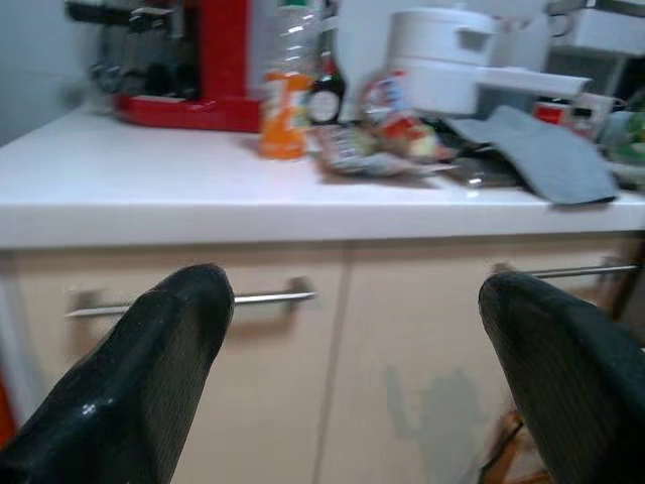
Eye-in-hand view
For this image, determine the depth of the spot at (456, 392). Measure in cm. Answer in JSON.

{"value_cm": 56}

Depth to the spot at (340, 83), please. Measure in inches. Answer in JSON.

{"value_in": 30}

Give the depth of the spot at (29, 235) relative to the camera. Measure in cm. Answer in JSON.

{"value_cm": 29}

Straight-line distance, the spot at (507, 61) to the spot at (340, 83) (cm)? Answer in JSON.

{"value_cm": 34}

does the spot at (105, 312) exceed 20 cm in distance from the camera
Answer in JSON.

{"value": true}

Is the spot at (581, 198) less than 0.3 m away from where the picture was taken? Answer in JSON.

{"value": false}

